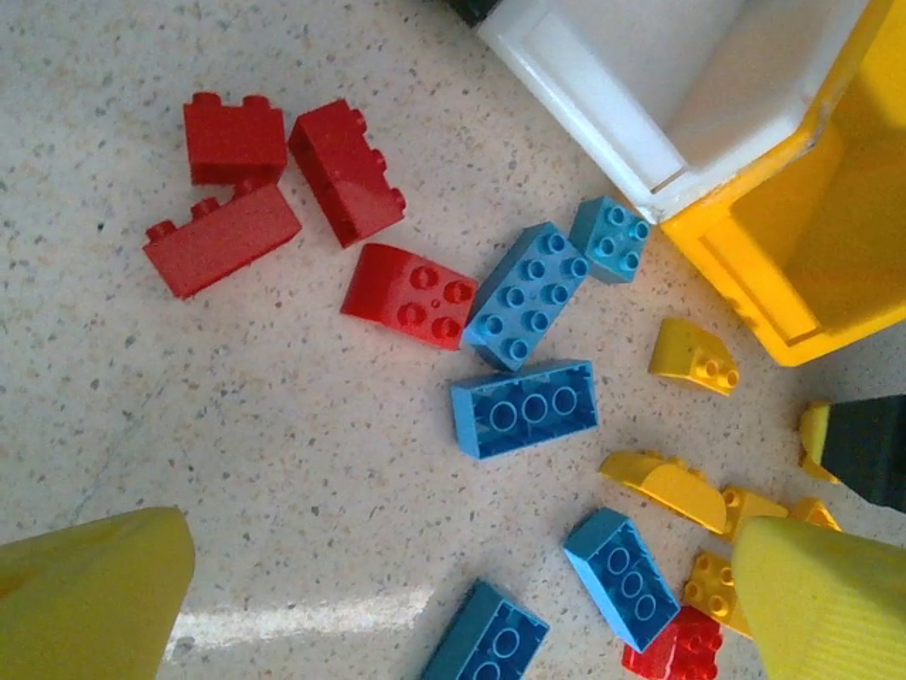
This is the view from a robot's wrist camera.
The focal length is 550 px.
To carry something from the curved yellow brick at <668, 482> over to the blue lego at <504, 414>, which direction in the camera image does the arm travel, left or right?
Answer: left
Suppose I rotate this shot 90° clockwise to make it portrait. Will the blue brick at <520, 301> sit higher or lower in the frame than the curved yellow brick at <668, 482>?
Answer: higher
